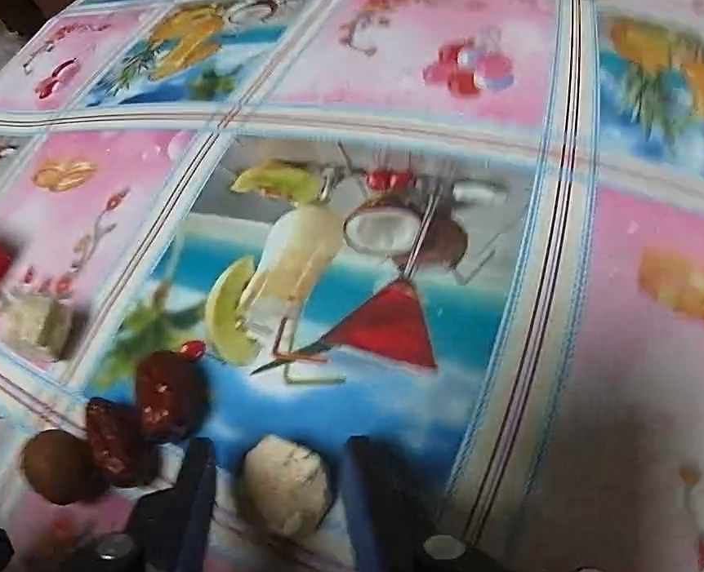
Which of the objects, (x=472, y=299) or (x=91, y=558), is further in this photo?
(x=472, y=299)

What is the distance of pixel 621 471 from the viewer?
111 mm

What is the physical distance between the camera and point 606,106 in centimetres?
18.1

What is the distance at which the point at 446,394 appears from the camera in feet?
0.435

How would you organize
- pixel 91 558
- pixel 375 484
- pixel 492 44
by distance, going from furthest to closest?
1. pixel 492 44
2. pixel 375 484
3. pixel 91 558

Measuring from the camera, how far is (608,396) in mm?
123

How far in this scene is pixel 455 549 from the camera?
0.257 ft

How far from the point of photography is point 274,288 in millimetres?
162

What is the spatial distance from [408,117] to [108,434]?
6.28 inches

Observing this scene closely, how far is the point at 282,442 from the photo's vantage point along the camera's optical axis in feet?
0.396

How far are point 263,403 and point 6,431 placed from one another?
0.107 metres

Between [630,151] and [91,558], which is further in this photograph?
[630,151]

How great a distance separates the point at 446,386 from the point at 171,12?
336 mm

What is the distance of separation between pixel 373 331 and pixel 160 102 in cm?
18.3

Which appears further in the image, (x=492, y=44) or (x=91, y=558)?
(x=492, y=44)

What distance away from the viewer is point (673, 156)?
16.1cm

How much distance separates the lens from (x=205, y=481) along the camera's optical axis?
9.9cm

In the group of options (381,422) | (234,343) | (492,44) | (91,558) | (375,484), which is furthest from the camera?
(492,44)

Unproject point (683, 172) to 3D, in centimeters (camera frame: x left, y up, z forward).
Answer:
(-12.6, 4.5, 15.7)

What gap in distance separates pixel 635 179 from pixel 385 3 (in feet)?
0.573

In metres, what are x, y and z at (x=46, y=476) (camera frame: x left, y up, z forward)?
(0.088, -0.055, 0.119)

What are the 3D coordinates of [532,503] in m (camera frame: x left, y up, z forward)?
(-0.047, -0.053, 0.112)

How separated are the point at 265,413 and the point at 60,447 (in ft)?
0.204
